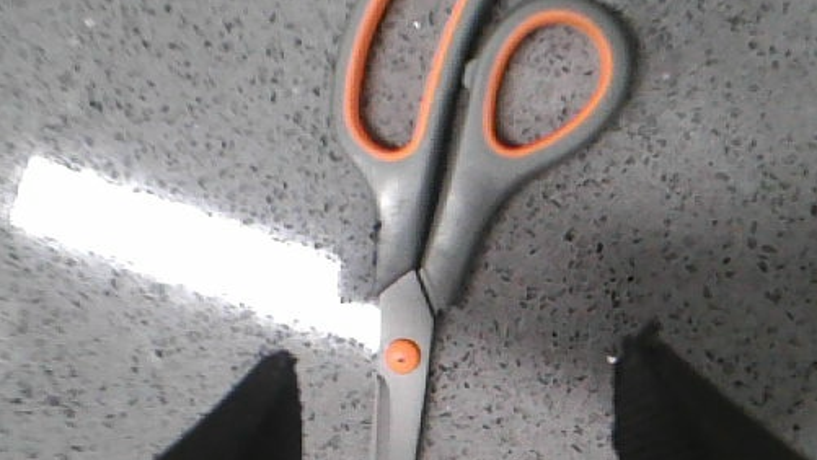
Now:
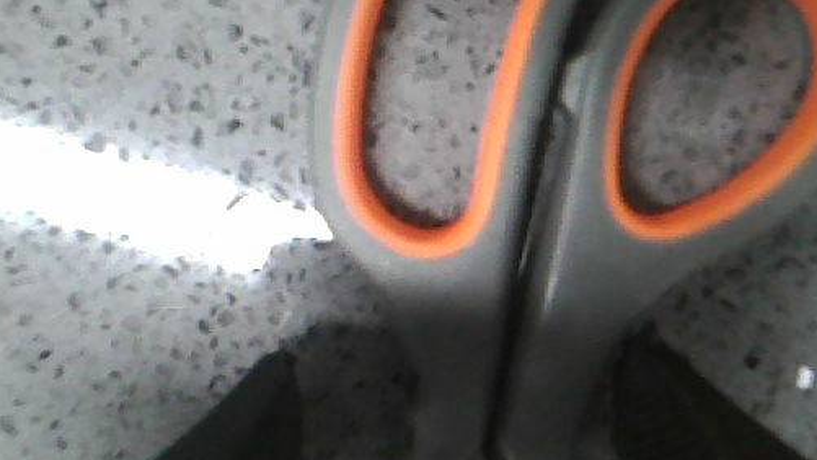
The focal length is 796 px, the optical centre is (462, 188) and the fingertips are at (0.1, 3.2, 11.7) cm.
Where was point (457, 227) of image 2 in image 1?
[406, 147]
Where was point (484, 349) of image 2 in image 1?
[417, 213]
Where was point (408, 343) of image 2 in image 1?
[377, 207]
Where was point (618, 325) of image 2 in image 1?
[490, 204]
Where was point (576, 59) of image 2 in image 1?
[471, 61]
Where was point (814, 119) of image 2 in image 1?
[595, 98]
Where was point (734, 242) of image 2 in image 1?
[552, 159]
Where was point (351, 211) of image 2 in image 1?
[350, 133]
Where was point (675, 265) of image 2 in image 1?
[521, 172]
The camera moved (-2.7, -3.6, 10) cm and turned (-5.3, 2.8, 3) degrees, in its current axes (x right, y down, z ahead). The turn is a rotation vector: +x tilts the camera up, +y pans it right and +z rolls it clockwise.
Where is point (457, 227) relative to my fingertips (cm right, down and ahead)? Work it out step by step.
In image 1: (406, 147)
Lens distortion: small
Without the rotation = (406, 147) rotated by (5.3, -2.8, -3) degrees = (362, 76)
Shift in y = 76 - 227 = -151 px
Pixels from centre = 76 - 188 = -112 px
Depth = (focal length * move down - pixels from centre * move ahead) / shift = (796 * (-3.6) - (-112) * 10) / (-151) = (-2865.6 - (-1120)) / (-151) = -1745.6 / (-151) = 11.6 cm
Right of the camera = (x - centre x) * depth / focal length = (457 - 462) * 11.6 / 796 = -0.1 cm
Down from the camera = (y - centre y) * depth / focal length = (227 - 188) * 11.6 / 796 = 0.6 cm
From the fingertips = (right, down, depth) - fingertips = (-0.1, 0.6, 11.6) - (0.1, 3.2, 11.7) = (-0.2, -2.6, -0.1) cm
Would the fingertips close on that exact spot? no
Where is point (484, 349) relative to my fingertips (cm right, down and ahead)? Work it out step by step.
In image 1: (417, 213)
Lens distortion: small
Without the rotation = (417, 213) rotated by (5.3, -2.8, -3) degrees = (377, 143)
Shift in y = 143 - 349 = -206 px
Pixels from centre = 143 - 188 = -45 px
Depth = (focal length * move down - pixels from centre * move ahead) / shift = (796 * (-3.6) - (-45) * 10) / (-206) = (-2865.6 - (-450)) / (-206) = -2415.6 / (-206) = 11.7 cm
Right of the camera = (x - centre x) * depth / focal length = (484 - 462) * 11.7 / 796 = 0.3 cm
Down from the camera = (y - centre y) * depth / focal length = (349 - 188) * 11.7 / 796 = 2.4 cm
From the fingertips = (right, down, depth) - fingertips = (0.3, 2.4, 11.7) - (0.1, 3.2, 11.7) = (0.2, -0.8, 0.0) cm
Would the fingertips close on that exact spot? yes
